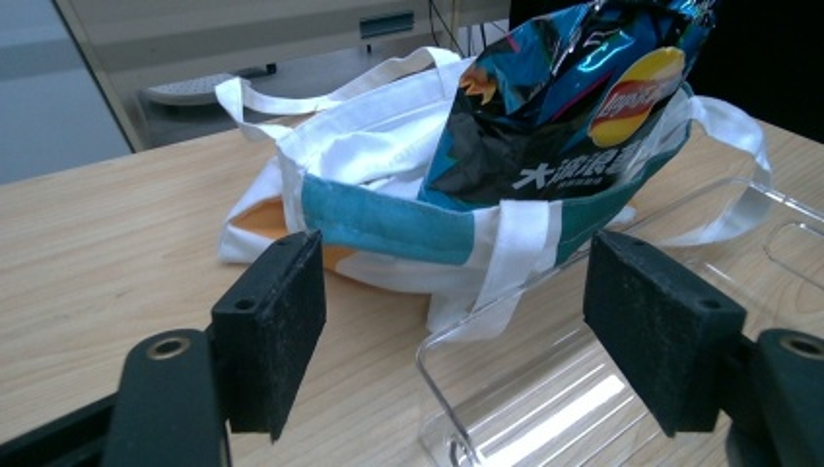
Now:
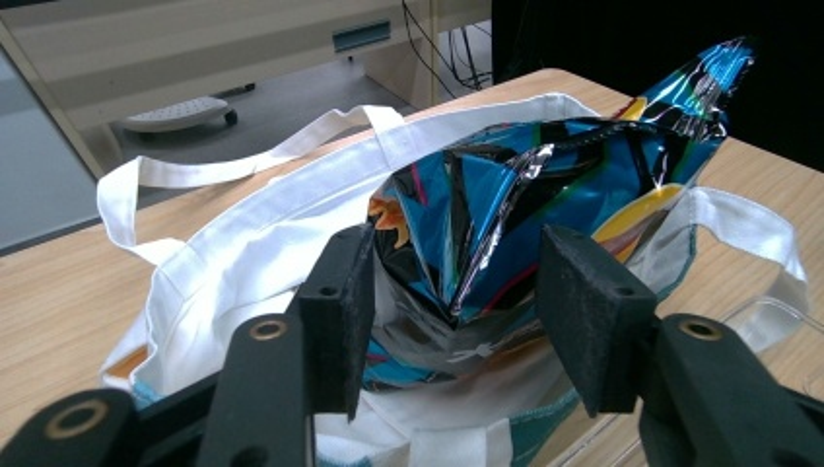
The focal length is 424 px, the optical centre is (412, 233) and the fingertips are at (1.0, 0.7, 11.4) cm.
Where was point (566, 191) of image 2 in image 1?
[612, 33]
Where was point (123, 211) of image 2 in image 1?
[235, 109]
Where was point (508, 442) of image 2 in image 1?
[559, 222]
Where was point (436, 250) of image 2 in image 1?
[528, 72]
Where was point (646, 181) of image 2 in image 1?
[659, 44]
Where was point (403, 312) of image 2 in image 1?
[484, 145]
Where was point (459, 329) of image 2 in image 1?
[532, 136]
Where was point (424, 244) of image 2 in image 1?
[517, 77]
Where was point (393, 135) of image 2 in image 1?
[450, 69]
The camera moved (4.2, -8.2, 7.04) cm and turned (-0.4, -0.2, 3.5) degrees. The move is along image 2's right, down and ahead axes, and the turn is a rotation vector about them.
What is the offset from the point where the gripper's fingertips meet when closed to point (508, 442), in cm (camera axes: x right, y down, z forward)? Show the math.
In image 1: (559, 222)
Lens distortion: small
Without the rotation = (559, 222) rotated by (0.4, 0.2, -3.5) degrees = (560, 210)
Disparity in y = 210 - 442 = -232 px
Pixels from centre = 210 - 233 = -23 px
Depth = (focal length * move down - pixels from centre * move ahead) / disparity = (424 * (-8.2) - (-23) * 7.04) / (-232) = (-3476.8 - (-161.92)) / (-232) = -3314.88 / (-232) = 14.3 cm
Right of the camera = (x - centre x) * depth / focal length = (508 - 412) * 14.3 / 424 = 3.2 cm
Down from the camera = (y - centre y) * depth / focal length = (442 - 233) * 14.3 / 424 = 7.0 cm
Offset = (right, down, depth) - fingertips = (3.2, 7.0, 14.3) - (1.0, 0.7, 11.4) = (2.2, 6.3, 2.9) cm
If I closed now, would that point be between the fingertips? no
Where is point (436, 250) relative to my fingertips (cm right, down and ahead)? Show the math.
In image 1: (528, 72)
Lens distortion: small
Without the rotation = (528, 72) rotated by (0.4, 0.2, -3.5) degrees = (520, 62)
Disparity in y = 62 - 250 = -188 px
Pixels from centre = 62 - 233 = -171 px
Depth = (focal length * move down - pixels from centre * move ahead) / disparity = (424 * (-8.2) - (-171) * 7.04) / (-188) = (-3476.8 - (-1203.84)) / (-188) = -2272.96 / (-188) = 12.1 cm
Right of the camera = (x - centre x) * depth / focal length = (436 - 412) * 12.1 / 424 = 0.7 cm
Down from the camera = (y - centre y) * depth / focal length = (250 - 233) * 12.1 / 424 = 0.5 cm
Offset = (right, down, depth) - fingertips = (0.7, 0.5, 12.1) - (1.0, 0.7, 11.4) = (-0.3, -0.2, 0.7) cm
If I closed now, would that point be between the fingertips? maybe
